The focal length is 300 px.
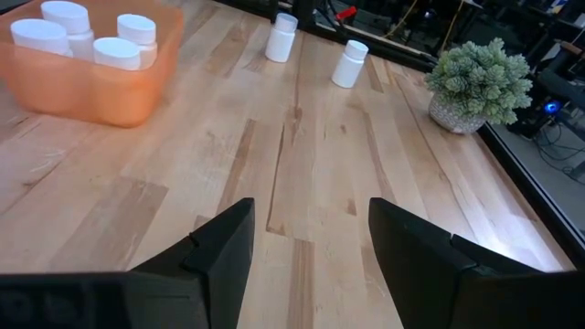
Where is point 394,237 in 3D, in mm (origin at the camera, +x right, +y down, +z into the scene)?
(30, 21, 85)

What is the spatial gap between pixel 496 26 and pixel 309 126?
207.88 inches

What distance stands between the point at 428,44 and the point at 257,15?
5128 mm

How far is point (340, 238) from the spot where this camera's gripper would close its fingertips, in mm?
180

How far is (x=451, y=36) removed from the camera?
476.6cm

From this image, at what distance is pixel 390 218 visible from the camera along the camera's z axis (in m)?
0.086

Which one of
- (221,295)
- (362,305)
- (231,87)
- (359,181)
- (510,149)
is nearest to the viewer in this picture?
(221,295)

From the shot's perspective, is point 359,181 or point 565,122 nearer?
point 359,181

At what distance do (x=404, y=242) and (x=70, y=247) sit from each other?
223 mm

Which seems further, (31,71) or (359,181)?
(359,181)

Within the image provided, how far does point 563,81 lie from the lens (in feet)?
9.971

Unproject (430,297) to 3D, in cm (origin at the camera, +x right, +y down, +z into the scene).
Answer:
(3.2, 3.1, 6.8)

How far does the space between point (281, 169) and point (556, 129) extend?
4.096 metres

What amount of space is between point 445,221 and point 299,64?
359 mm

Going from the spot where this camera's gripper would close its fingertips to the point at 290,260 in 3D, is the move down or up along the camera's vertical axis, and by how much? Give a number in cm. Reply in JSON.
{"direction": "down", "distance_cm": 6.1}

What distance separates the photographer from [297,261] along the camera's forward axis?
0.247 metres

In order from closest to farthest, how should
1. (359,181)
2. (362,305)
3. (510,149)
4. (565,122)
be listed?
(362,305)
(359,181)
(510,149)
(565,122)

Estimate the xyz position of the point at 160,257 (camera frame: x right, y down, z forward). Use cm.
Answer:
(-2.9, 2.1, 6.6)

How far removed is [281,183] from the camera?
12.12 inches

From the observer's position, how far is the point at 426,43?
193.67 inches

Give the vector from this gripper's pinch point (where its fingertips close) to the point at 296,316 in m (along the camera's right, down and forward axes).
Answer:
(-0.006, 0.092, 0.106)

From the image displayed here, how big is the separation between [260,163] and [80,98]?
0.584 ft

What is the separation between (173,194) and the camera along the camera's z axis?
259mm

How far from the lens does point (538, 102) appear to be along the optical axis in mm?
3242

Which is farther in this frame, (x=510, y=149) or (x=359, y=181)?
(x=510, y=149)

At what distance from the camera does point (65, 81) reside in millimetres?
256

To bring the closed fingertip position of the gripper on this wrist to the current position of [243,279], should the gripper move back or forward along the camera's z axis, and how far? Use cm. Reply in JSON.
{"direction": "back", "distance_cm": 1.8}
